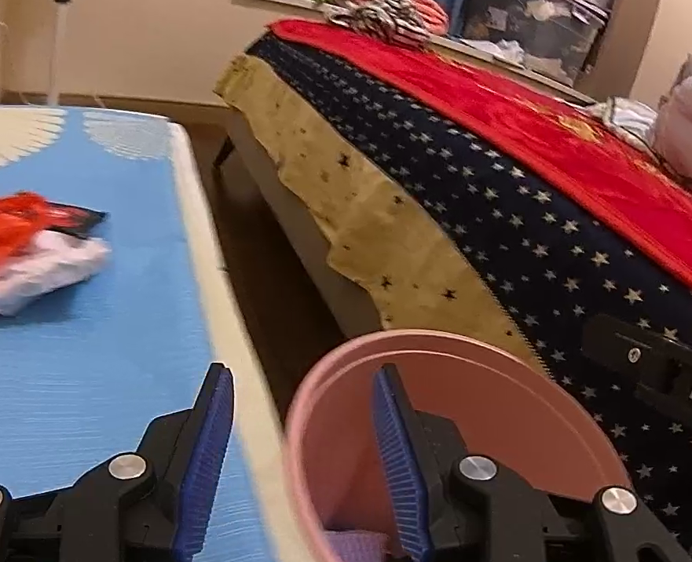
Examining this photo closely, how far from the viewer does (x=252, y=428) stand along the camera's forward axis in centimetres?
23.4

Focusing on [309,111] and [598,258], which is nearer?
[598,258]

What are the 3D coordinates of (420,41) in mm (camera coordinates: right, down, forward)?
(179, -541, 998)

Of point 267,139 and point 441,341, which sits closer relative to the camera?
point 441,341

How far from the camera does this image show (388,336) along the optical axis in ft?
1.138

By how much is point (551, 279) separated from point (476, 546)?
344mm

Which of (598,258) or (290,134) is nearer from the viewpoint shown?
(598,258)

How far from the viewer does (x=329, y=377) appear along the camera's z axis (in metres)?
0.307

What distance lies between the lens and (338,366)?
316mm

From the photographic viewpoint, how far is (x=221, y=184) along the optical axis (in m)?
1.292

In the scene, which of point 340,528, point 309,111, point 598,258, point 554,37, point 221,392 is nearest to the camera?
point 221,392

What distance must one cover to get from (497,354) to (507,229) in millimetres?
113

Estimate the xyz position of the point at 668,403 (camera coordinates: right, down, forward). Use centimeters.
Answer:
(9.2, 3.6, 11.2)

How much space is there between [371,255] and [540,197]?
0.242 meters

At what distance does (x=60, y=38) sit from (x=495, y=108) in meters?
1.161

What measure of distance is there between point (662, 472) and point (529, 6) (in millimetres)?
2342

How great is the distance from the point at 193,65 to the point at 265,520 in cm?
158.5

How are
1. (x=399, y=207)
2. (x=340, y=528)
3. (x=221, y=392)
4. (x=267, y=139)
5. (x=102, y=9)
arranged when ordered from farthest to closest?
(x=102, y=9), (x=267, y=139), (x=399, y=207), (x=340, y=528), (x=221, y=392)

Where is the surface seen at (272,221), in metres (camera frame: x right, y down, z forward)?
(-0.185, -0.150, 1.215)

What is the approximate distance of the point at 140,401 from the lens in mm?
227

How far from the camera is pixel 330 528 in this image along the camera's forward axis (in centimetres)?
44.9

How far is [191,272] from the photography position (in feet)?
1.059

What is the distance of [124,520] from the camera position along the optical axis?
65 millimetres
